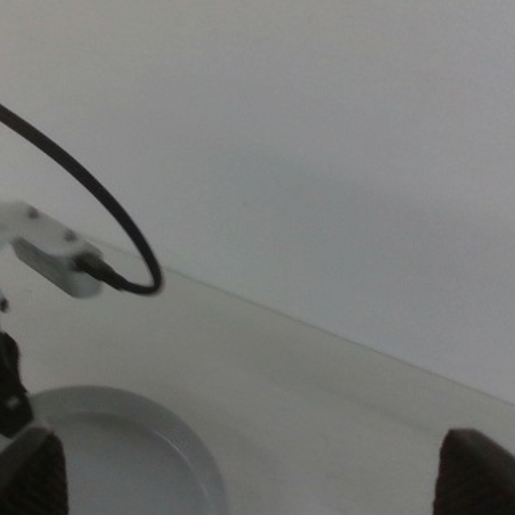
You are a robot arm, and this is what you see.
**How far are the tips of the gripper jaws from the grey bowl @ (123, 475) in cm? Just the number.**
43.5

